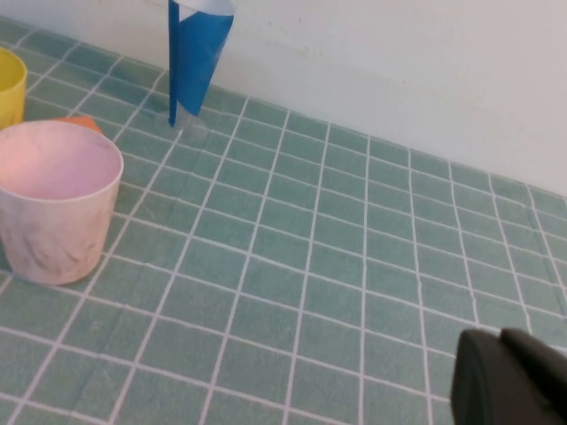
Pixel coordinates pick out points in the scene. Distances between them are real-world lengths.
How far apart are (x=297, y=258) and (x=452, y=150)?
11.42 inches

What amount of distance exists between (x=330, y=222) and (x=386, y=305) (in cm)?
9.7

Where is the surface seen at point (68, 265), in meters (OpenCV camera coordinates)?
(-0.136, 0.030, 0.351)

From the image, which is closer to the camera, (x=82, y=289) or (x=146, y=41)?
(x=82, y=289)

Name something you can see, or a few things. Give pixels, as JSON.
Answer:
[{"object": "pink cup", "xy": [55, 200]}]

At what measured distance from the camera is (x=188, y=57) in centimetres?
47.2

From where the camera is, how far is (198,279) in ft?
1.330

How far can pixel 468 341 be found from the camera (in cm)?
10.7

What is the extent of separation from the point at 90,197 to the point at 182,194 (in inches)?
6.31

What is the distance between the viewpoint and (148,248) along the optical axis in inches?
16.27

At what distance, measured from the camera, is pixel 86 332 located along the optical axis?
1.141 feet

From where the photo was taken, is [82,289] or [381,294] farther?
[381,294]

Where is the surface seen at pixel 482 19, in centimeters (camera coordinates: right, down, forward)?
(20.5, -20.0, 53.8)

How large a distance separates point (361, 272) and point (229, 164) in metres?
0.165

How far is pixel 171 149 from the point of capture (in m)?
0.511

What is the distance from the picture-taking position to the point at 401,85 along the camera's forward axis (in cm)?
59.3

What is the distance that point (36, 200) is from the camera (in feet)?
0.971

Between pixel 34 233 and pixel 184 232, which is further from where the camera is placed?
pixel 184 232
